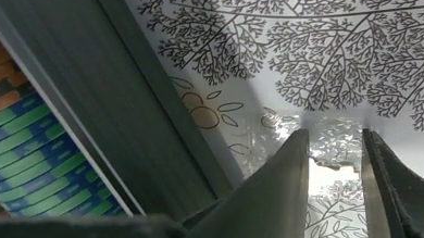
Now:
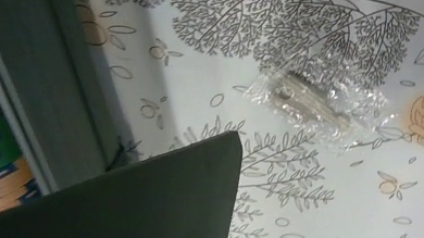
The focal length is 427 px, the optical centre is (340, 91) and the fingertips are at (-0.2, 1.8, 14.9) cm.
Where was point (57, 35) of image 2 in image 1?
[169, 130]
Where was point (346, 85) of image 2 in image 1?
out of view
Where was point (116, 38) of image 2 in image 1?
[227, 116]
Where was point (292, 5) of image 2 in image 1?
[398, 34]
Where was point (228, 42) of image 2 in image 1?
[338, 93]
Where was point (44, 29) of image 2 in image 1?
[156, 128]
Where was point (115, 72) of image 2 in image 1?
[235, 150]
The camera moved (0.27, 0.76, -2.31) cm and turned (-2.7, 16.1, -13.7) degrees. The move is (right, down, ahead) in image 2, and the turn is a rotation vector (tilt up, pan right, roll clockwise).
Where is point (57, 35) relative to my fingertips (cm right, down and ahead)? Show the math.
In image 1: (169, 130)
Lens distortion: small
Without the rotation = (169, 130) rotated by (2.7, -16.1, 13.7) degrees = (6, 50)
Disparity in x = 6 - 57 = -51 px
Pixels from centre = 6 - 340 = -334 px
Depth = (focal length * move right - pixels from centre * move ahead) / disparity = (427 * 0.27 - (-334) * (-2.31)) / (-51) = (115.29 - 771.54) / (-51) = -656.25 / (-51) = 12.9 cm
Right of the camera ~ -8.7 cm
Down from the camera ~ -1.7 cm
Offset = (right, down, depth) - fingertips = (-8.7, -1.7, 12.9) - (-0.2, 1.8, 14.9) = (-8.5, -3.5, -2.0) cm
Between the fingers? no
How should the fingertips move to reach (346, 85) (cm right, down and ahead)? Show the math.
In image 1: out of view, so can't triangulate
Estimated depth ~ 17.2 cm
Right of the camera = (x - centre x) * depth / focal length = (346 - 340) * 17.2 / 427 = 0.2 cm
Down from the camera = (y - centre y) * depth / focal length = (85 - 91) * 17.2 / 427 = -0.2 cm
Offset = (right, down, depth) - fingertips = (0.2, -0.2, 17.2) - (-0.2, 1.8, 14.9) = (0.4, -2.0, 2.3) cm
Between the fingers? no
